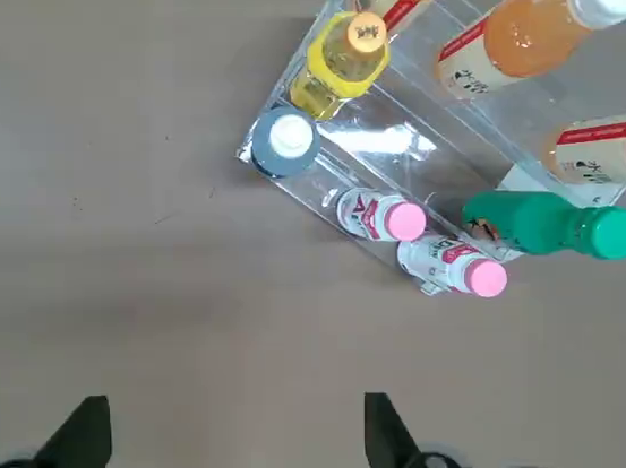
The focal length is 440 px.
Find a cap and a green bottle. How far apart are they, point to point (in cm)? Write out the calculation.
Cap: pixel (486, 276), depth: about 45.6 cm
Green bottle: pixel (531, 222), depth: about 42.5 cm
Offset in the image plane: about 6.2 cm
Depth offset = 45.6 - 42.5 = 3.1 cm
Total distance = sqrt(offset in the image plane^2 + depth offset^2) = sqrt(6.2^2 + 3.1^2) = 6.9 cm
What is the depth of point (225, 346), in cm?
66.2
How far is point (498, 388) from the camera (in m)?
0.693
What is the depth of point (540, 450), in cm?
71.0
